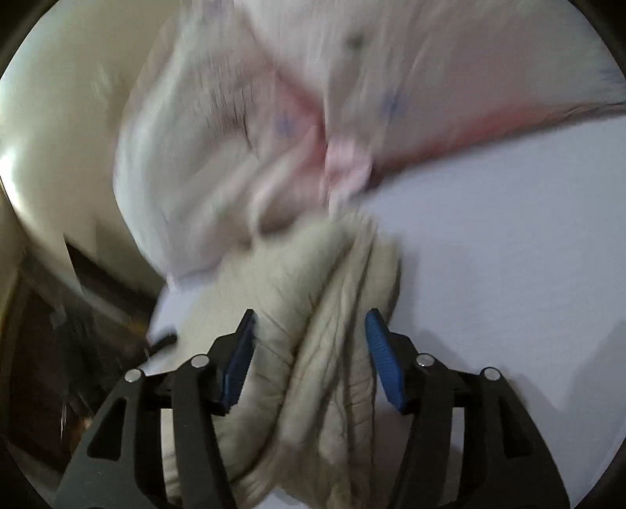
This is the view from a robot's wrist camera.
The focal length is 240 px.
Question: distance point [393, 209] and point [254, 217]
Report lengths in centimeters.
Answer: 17.8 centimeters or so.

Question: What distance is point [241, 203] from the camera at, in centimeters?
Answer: About 29.3 centimeters from the camera.

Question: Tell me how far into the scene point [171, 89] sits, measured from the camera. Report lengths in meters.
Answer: That's 0.221 meters.

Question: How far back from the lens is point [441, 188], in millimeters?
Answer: 170 millimeters or so.

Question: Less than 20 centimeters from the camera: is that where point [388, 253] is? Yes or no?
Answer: Yes.

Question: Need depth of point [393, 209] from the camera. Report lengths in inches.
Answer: Roughly 7.7 inches from the viewpoint.

